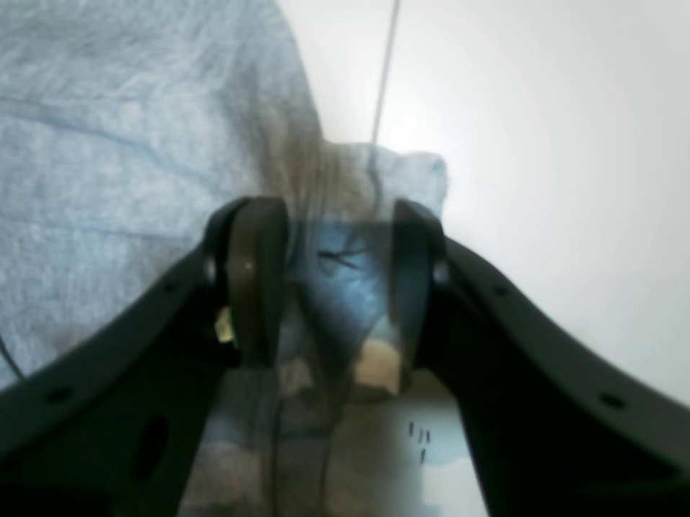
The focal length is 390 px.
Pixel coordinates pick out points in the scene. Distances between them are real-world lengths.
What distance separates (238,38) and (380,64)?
0.040m

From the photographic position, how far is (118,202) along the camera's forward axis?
11.6 centimetres

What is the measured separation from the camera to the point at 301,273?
0.115m

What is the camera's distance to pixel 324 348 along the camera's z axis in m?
0.120

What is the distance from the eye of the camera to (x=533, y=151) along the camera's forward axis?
0.388 ft

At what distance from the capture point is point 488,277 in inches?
3.28

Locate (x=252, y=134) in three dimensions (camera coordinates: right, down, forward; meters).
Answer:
(-0.026, -0.035, 0.109)

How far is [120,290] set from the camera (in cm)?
12.4

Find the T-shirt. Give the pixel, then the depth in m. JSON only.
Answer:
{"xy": [54, 179], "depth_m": 0.115}

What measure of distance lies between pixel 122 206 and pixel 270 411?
78 mm

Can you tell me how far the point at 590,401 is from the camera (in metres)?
0.054

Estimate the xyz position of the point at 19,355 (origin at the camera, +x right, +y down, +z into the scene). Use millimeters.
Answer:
(-110, 33, 129)

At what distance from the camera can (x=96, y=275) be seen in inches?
4.88

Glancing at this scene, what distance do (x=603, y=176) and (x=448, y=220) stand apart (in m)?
0.047

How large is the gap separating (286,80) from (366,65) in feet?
0.079
